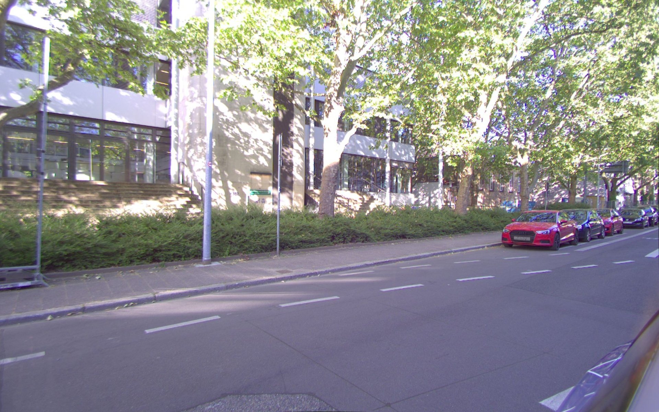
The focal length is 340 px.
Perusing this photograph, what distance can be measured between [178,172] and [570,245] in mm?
17528

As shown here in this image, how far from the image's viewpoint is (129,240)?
24.7 feet

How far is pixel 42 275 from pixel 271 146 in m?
13.3

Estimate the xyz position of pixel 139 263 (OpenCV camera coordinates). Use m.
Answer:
(-3.98, 1.28, 7.30)

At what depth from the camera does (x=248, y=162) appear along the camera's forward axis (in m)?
17.6

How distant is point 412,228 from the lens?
1387cm

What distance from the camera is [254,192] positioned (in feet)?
58.6

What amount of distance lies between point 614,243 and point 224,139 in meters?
17.5

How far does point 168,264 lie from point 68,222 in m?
2.26

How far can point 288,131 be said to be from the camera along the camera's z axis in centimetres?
1921

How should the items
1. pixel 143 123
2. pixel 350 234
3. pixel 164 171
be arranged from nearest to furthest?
pixel 350 234
pixel 143 123
pixel 164 171

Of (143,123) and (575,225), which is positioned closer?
(575,225)

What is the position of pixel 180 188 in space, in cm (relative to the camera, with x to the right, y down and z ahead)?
(-678, -62, 1592)

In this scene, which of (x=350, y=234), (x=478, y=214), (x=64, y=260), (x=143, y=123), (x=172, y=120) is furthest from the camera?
(x=143, y=123)

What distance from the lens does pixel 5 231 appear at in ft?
21.1

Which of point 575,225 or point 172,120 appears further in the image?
point 172,120

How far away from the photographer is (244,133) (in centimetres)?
1748

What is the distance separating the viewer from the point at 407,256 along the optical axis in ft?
32.6

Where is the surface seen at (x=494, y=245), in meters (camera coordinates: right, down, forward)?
(6.63, 1.63, 13.32)

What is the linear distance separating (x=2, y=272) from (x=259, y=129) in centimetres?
1351

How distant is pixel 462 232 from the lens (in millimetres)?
15795

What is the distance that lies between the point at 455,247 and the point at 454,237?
2.99 meters
